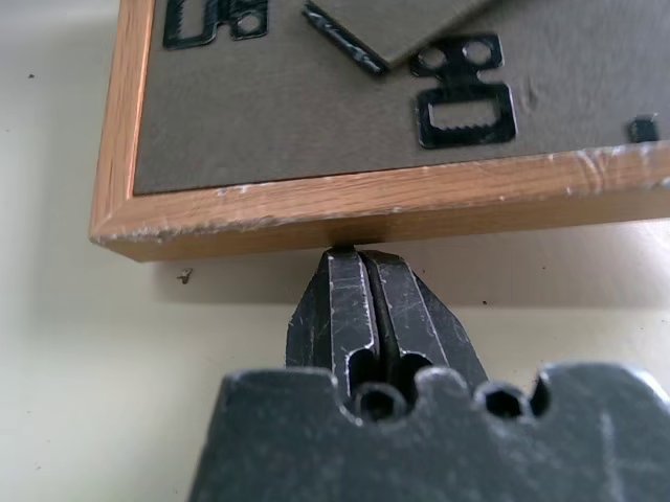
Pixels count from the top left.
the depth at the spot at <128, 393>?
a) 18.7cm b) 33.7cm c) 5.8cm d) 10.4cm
d)
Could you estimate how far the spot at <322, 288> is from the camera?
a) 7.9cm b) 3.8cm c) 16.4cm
a)
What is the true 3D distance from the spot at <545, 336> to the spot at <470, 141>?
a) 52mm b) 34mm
a)
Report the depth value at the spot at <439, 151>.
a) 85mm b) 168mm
a)
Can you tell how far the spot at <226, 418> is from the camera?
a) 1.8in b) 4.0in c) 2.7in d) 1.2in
a)
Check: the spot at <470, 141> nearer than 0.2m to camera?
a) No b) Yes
b)
